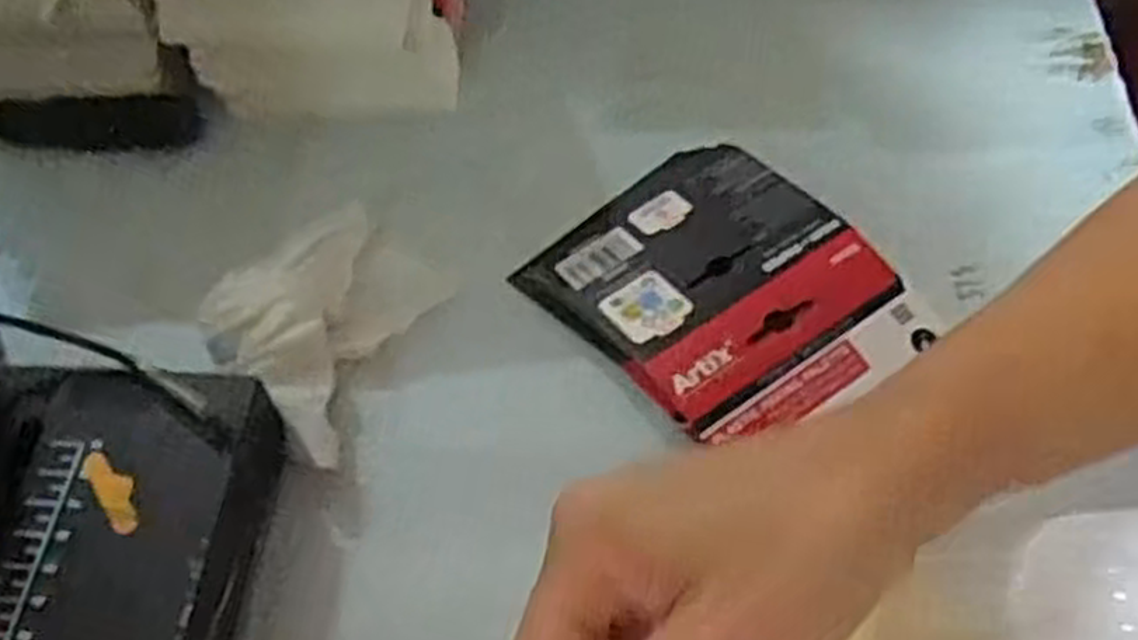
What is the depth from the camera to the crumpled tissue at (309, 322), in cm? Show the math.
Opposite edges: (435, 269), (290, 442)
True size across the line of sight ≈ 8.4 cm
Size in pixels = √((435 − 290)² + (442 − 269)²) = 226 px
Focal length ≈ 1090 px
Distance from the camera = focal length × true size / size in pixels = 1090 × 8.4 / 226 = 40.5 cm
